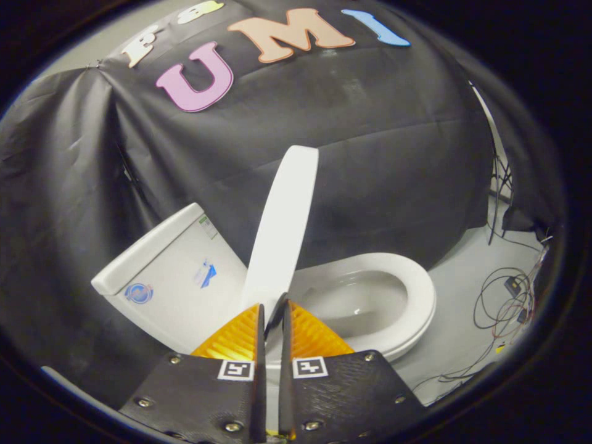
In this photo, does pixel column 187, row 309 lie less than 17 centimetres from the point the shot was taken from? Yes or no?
No.
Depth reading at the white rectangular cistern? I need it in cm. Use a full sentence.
The distance from the camera to the white rectangular cistern is 32.6 centimetres.
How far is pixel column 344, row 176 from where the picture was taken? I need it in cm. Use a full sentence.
Looking through the camera, pixel column 344, row 176 is about 65.7 centimetres away.
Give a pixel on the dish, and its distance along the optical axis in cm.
I can't spot any dish.
